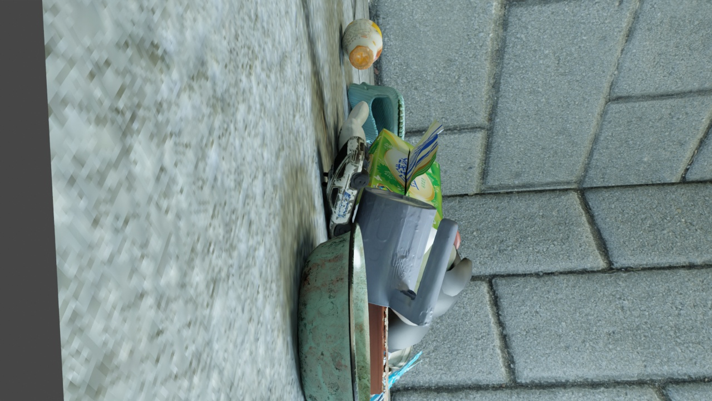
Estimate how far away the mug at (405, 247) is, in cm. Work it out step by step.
Edges: (413, 197), (382, 306)
True size ≈ 11.4 cm
Apparent size = √((413 − 382)² + (306 − 197)²) = 113 px
Focal length ≈ 510 px
Distance from the camera = focal length × true size ÷ apparent size = 510 × 11.4 ÷ 113 = 51.5 cm
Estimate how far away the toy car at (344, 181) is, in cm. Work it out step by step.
Edges: (364, 140), (329, 237)
True size ≈ 10.0 cm
Apparent size = √((364 − 329)² + (237 − 140)²) = 103 px
Distance from the camera = focal length × true size ÷ apparent size = 510 × 10.0 ÷ 103 = 49.5 cm
